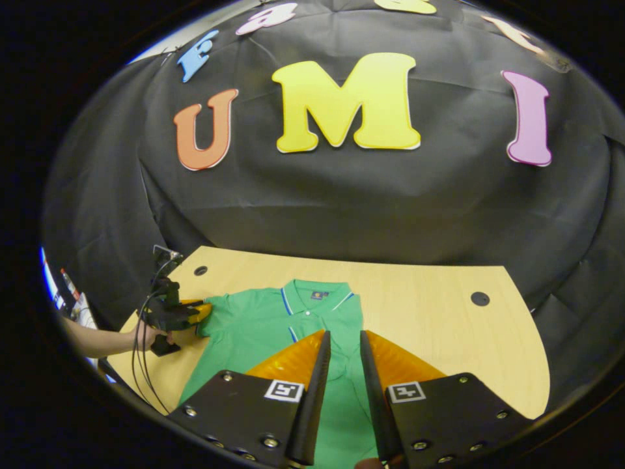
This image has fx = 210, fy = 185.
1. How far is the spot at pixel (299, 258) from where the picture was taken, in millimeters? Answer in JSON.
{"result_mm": 661}
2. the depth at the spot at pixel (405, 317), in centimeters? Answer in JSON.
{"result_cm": 38.8}
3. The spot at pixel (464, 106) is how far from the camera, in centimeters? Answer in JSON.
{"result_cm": 29.0}
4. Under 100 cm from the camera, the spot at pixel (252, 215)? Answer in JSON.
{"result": true}
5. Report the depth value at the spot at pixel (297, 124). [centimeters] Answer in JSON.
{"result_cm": 47.5}
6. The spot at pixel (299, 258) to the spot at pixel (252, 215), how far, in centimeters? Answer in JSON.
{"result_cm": 21.3}
